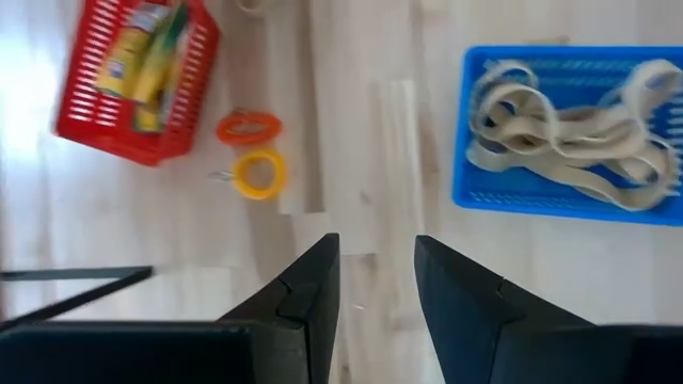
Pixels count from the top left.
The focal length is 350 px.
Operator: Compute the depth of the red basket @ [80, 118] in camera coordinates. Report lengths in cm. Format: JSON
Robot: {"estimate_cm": 32.2}
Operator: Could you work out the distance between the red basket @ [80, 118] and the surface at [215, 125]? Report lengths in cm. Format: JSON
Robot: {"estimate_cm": 12.3}
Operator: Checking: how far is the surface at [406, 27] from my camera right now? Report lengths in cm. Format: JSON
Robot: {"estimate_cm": 30.3}
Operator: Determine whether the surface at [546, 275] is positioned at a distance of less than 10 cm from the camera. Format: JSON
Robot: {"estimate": false}
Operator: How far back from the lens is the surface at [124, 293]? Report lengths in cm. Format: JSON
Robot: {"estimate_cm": 36.3}
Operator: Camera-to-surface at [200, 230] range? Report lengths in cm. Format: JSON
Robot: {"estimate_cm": 34.5}
